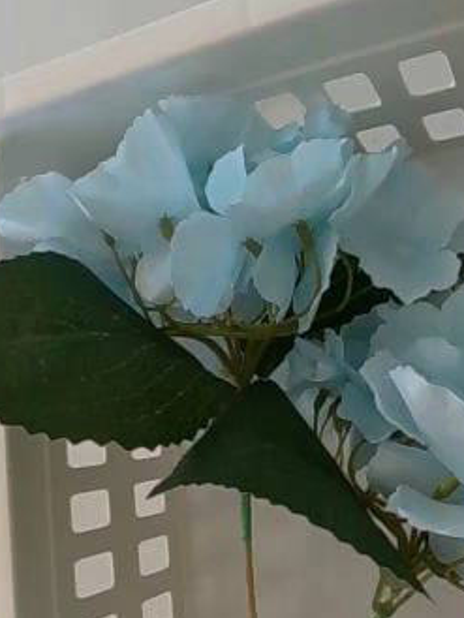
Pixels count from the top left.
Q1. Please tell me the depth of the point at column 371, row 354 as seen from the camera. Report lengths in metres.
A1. Close to 0.232 metres.

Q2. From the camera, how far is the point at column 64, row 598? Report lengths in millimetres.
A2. Depth: 267 millimetres.

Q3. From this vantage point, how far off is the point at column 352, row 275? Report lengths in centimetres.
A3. It's 23.7 centimetres away.

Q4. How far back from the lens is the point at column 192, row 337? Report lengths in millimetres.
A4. Around 230 millimetres.

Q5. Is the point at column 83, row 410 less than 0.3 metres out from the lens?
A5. yes

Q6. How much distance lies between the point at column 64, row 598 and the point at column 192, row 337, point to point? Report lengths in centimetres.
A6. ~11.7 centimetres

